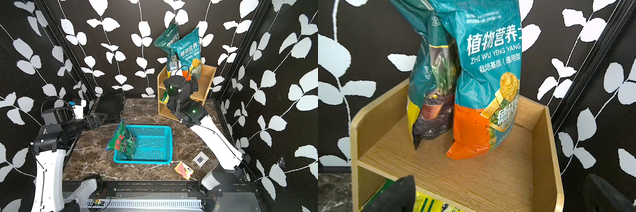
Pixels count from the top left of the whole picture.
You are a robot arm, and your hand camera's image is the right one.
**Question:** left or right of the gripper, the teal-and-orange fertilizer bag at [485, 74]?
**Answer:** left

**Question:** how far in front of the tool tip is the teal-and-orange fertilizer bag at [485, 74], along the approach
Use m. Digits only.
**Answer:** 0.207

